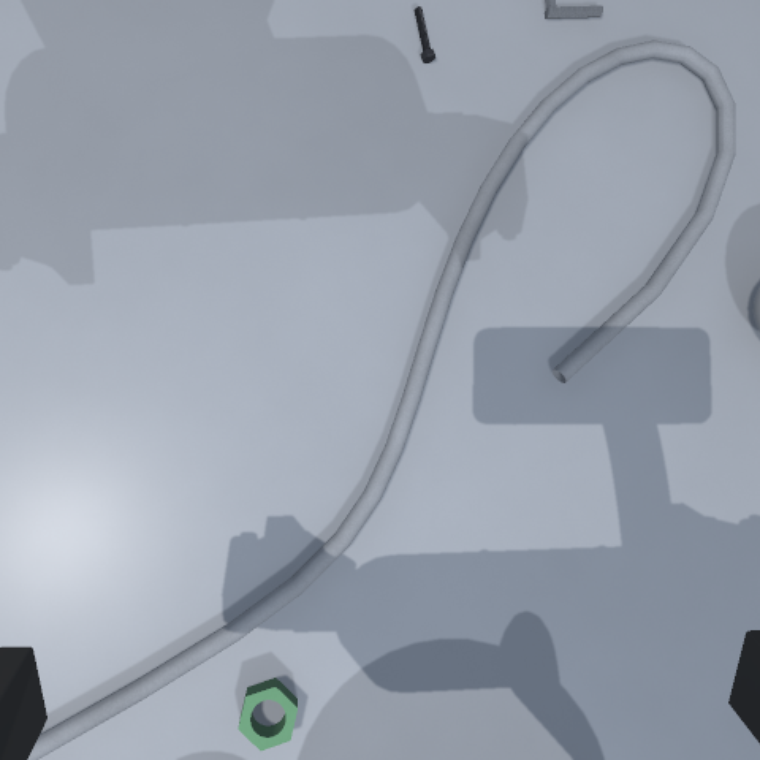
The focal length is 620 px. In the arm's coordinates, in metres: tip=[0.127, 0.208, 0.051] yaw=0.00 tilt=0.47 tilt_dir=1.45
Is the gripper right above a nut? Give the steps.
Nut: pixel (268, 732)
Where the gripper would land: (335, 568)
Offset right in the picture ≈ -0.022 m
Offset up in the picture ≈ -0.047 m
Picture right, in the arm's axes = (cos(yaw), sin(yaw)) = (cos(0.00), sin(0.00)) = (1.000, 0.000)
Picture up, in the arm's axes = (-sin(yaw), cos(yaw)) = (0.000, 1.000)
Move = offset right × picture right + offset up × picture up = -0.022 × (1.000, 0.000) + (-0.047) × (0.000, 1.000) = (-0.022, -0.047) m
Goal = tip + move = (0.127, 0.208) + (-0.022, -0.047) = (0.105, 0.161) m
Length of the move = √((-0.022)² + (-0.047)²) = 0.052 m
Lined up (within 0.02 m)? 0.052 ≥ 0.02, so no
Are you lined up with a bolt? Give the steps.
Bolt: pixel (423, 35)
Where the gripper would land: (335, 568)
Offset right in the picture ≈ 0.035 m
Offset up in the picture ≈ 0.186 m
Picture right, in the arm's axes = (cos(yaw), sin(yaw)) = (cos(0.00), sin(0.00)) = (1.000, 0.000)
Picture up, in the arm's axes = (-sin(yaw), cos(yaw)) = (0.000, 1.000)
Move = offset right × picture right + offset up × picture up = 0.035 × (1.000, 0.000) + 0.186 × (0.000, 1.000) = (0.035, 0.186) m
Goal = tip + move = (0.127, 0.208) + (0.035, 0.186) = (0.162, 0.394) m
Length of the move = √(0.035² + 0.186²) = 0.189 m
Lined up (within 0.02 m)? 0.189 ≥ 0.02, so no
